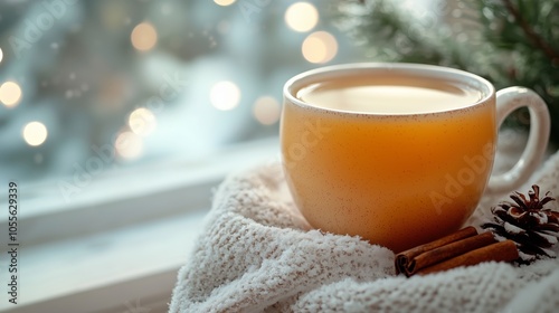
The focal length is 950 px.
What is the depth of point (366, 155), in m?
0.448
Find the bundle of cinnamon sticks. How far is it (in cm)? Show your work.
Pixel: (455, 253)
Edges: (396, 262), (514, 244)
Size in pixels = √((514 - 396)² + (262 - 244)²) = 119 px
Real size ≈ 5.6 cm
Distance = focal length × real size / size in pixels = 950 × 5.6 / 119 = 44.7 cm
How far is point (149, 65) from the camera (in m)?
0.624
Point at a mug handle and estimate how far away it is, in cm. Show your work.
Pixel: (533, 139)
Edges: (514, 188), (527, 88)
Size in pixels = √((527 - 514)² + (188 - 88)²) = 101 px
Real size ≈ 5.4 cm
Distance = focal length × real size / size in pixels = 950 × 5.4 / 101 = 50.8 cm
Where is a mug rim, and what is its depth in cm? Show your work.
Pixel: (399, 67)
Edges: (285, 83), (489, 83)
Size in pixels = 489 - 285 = 204 px
Real size ≈ 10.9 cm
Distance = focal length × real size / size in pixels = 950 × 10.9 / 204 = 50.8 cm
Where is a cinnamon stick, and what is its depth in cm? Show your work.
Pixel: (477, 257)
Edges: (416, 272), (517, 248)
Size in pixels = √((517 - 416)² + (272 - 248)²) = 104 px
Real size ≈ 4.9 cm
Distance = focal length × real size / size in pixels = 950 × 4.9 / 104 = 44.8 cm
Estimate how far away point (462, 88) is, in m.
0.503
